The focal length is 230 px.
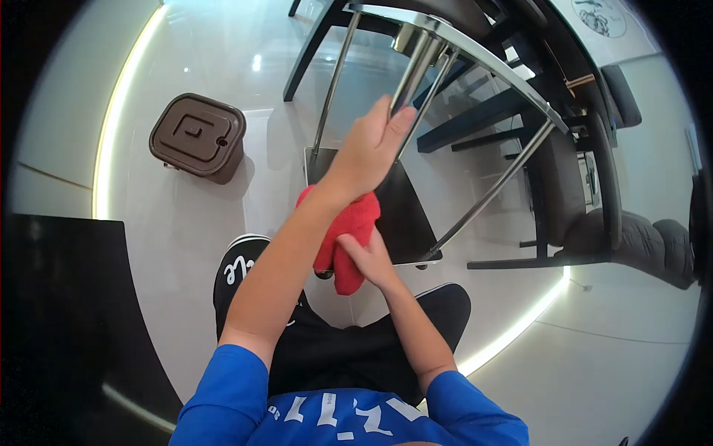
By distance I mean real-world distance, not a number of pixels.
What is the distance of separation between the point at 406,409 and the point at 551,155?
0.85 metres

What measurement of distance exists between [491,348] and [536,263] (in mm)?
706

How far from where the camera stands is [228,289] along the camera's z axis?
0.982 feet

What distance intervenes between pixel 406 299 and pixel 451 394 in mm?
181

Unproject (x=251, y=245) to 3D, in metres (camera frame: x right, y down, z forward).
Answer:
(-0.174, 0.029, 0.332)

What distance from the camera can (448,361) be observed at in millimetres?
361

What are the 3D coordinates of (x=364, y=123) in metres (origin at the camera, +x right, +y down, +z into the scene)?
(0.004, -0.108, 0.219)

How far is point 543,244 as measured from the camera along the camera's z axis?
23.55 inches

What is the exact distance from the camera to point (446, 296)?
52.1 centimetres

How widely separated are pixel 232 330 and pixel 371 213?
0.25 meters

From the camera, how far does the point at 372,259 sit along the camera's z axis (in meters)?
0.34

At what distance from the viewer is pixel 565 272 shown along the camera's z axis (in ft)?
6.11

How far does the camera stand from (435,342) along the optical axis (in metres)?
0.36

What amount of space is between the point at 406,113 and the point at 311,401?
0.39 meters

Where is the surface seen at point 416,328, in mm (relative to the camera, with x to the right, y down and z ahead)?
(98, 177, 362)

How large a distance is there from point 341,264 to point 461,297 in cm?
34.2

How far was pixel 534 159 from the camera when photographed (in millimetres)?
601

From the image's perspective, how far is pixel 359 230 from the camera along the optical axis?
325mm
